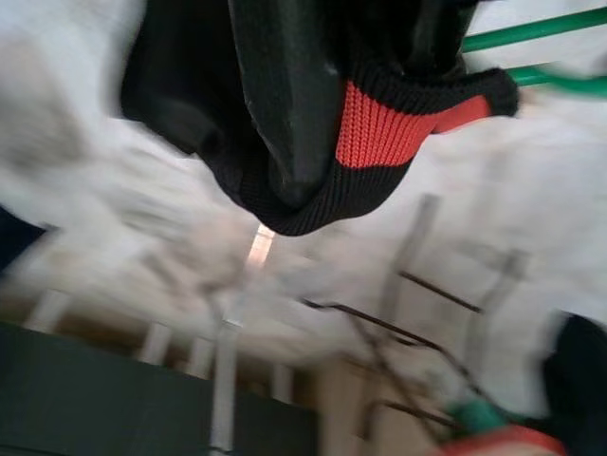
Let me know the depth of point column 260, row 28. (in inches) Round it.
3
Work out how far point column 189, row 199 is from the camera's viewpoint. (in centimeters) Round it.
105
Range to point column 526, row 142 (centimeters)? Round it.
93
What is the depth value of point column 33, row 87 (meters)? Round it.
0.87
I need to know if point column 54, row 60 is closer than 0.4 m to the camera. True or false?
False
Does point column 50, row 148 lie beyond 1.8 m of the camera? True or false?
False
